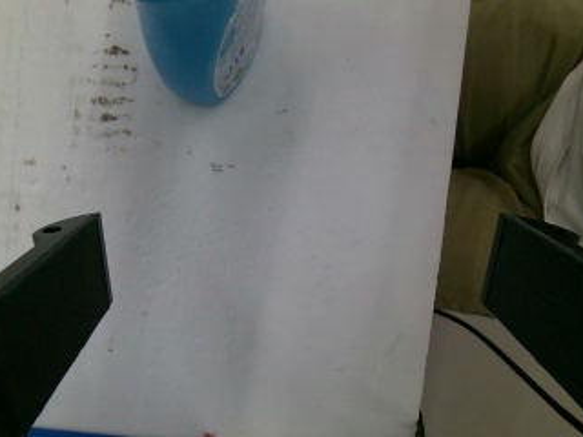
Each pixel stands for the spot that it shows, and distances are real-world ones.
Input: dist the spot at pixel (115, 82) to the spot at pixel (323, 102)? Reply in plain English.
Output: Going straight from the spot at pixel (115, 82) to the spot at pixel (323, 102) covers 14.2 cm.
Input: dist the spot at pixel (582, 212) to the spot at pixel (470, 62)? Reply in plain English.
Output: Going straight from the spot at pixel (582, 212) to the spot at pixel (470, 62) covers 17.9 cm.
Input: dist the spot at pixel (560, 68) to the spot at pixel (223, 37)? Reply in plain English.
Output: Going straight from the spot at pixel (560, 68) to the spot at pixel (223, 37) covers 37.0 cm.
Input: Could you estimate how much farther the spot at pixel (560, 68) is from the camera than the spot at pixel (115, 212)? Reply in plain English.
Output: Subtracting the depth of the spot at pixel (115, 212) from that of the spot at pixel (560, 68) gives 14.5 cm.
